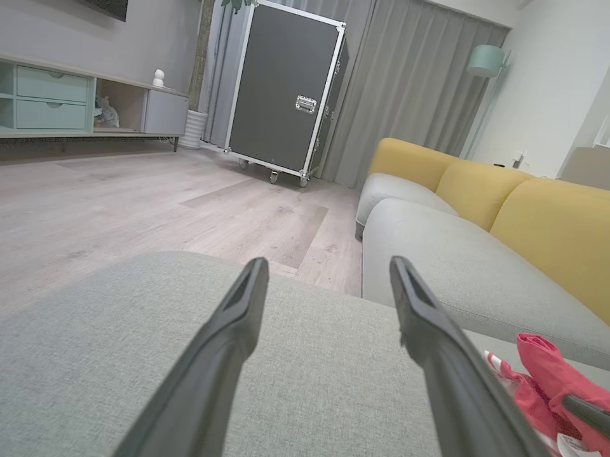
Input: The spot at pixel (599, 355) to the spot at pixel (175, 34), how far? (in meters) Round it. Leave out the unit.
Output: 3.5
Input: How far into the scene is the spot at pixel (79, 53), counting from the camera? (in meters) Round it. Leave out the unit.
Output: 2.0
Input: If I'm looking through this camera, how far away is the spot at pixel (531, 188)? (in meters) Round it. Leave out the unit.
Output: 1.3
